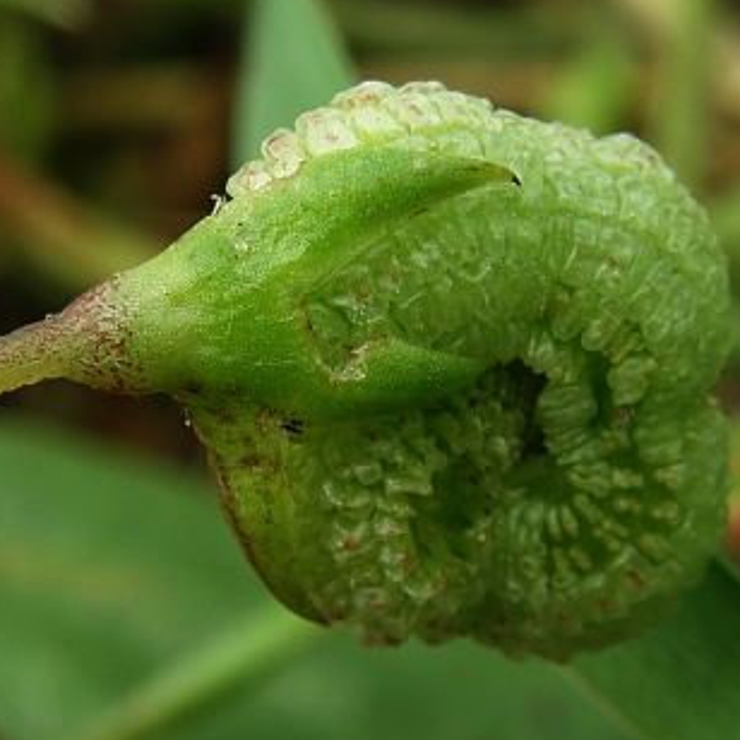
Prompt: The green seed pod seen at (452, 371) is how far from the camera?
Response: about 4.3 centimetres

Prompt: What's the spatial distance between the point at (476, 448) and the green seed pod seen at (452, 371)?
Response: about 0.3 centimetres

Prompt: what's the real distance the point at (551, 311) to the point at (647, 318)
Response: about 0.2 centimetres

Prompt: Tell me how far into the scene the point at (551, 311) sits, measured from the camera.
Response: about 4.6 centimetres

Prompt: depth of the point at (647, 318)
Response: about 4.6 centimetres

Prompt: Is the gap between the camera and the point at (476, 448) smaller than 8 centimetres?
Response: yes

